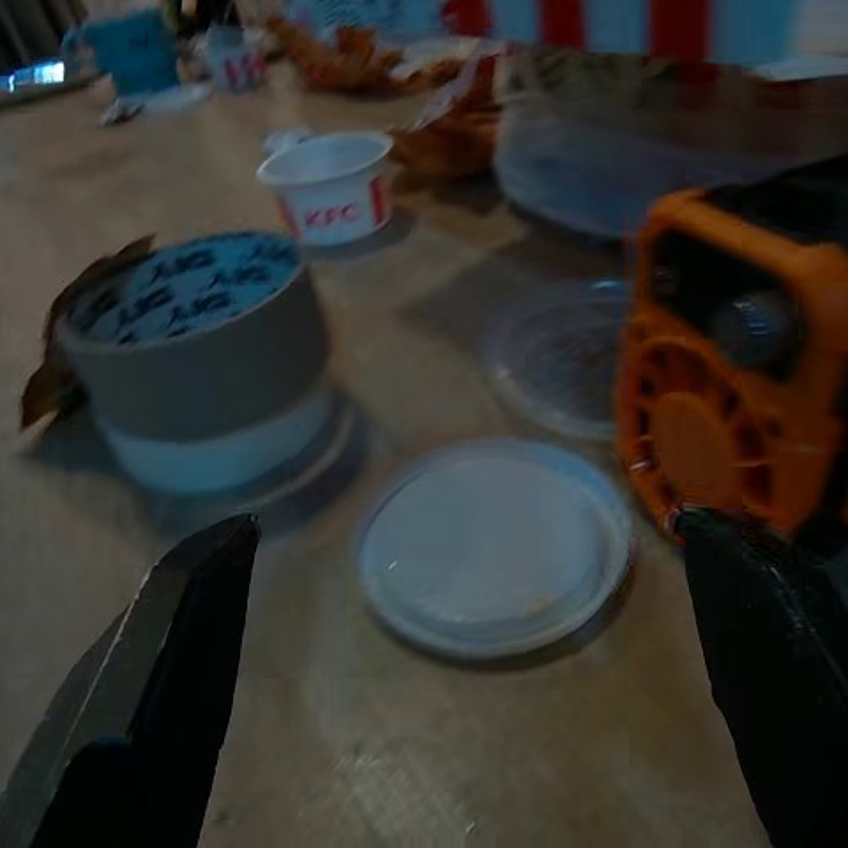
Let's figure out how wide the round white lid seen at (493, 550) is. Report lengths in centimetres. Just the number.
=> 7.0
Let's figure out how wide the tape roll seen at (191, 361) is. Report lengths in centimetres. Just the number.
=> 7.3
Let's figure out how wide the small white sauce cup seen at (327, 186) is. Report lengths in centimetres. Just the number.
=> 6.2
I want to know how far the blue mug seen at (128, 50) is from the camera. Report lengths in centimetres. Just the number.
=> 76.2
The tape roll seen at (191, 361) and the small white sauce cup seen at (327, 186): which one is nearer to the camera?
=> tape roll
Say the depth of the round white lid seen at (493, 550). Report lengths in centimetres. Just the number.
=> 17.5
